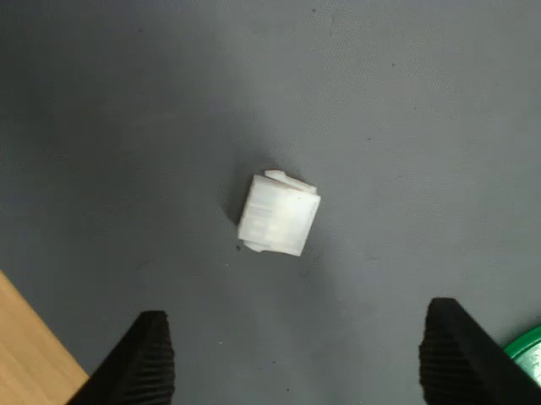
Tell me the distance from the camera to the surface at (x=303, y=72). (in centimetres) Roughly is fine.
The distance from the camera to the surface at (x=303, y=72) is 17 cm.
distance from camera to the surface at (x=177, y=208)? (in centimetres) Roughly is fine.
From the viewpoint of this photo, the surface at (x=177, y=208) is 19 cm away.
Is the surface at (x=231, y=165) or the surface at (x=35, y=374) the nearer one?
The surface at (x=231, y=165) and the surface at (x=35, y=374) differ in depth, and the closer of them is the surface at (x=231, y=165).
